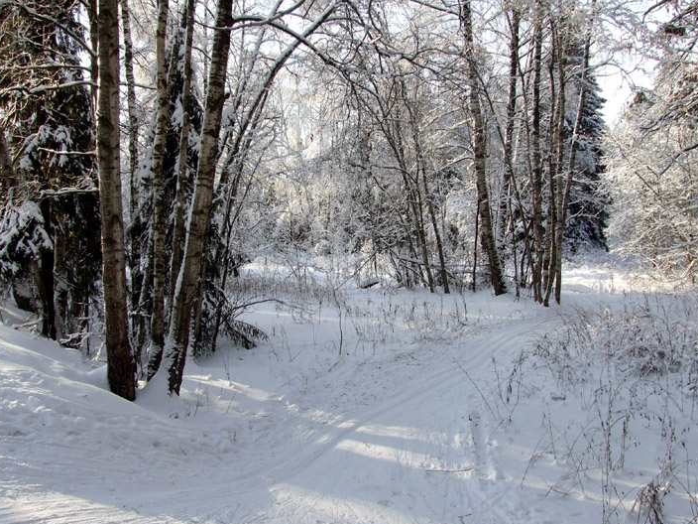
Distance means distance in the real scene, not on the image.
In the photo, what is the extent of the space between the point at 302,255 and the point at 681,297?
29.9 ft

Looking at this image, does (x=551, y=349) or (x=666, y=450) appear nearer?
(x=666, y=450)

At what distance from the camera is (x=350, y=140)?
21.6ft

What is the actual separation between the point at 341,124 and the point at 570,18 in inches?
252

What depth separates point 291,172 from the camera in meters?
8.40

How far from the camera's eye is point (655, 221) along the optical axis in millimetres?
13059

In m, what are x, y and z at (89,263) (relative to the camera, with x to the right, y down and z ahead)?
(-5.07, 0.03, 7.86)

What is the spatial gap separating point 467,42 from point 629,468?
742cm

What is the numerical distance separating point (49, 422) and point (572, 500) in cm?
416

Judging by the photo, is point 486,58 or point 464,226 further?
point 464,226

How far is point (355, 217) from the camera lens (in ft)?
50.6

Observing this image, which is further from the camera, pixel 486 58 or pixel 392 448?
pixel 486 58

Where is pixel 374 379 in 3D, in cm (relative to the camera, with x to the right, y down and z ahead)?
(37, 173, 601)

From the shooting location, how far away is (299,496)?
3382 millimetres

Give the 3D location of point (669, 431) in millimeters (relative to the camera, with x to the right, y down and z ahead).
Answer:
(2844, 1502, 3692)

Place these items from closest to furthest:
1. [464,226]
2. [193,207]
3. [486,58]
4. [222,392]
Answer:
[193,207]
[222,392]
[486,58]
[464,226]

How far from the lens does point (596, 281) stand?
16.6 metres

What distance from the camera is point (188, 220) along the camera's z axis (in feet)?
16.2

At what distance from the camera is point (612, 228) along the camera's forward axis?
57.3ft

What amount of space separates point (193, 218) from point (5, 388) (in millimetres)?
2326

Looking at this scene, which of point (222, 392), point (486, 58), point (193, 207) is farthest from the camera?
point (486, 58)

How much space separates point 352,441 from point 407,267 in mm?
10407

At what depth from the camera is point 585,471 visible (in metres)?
3.33
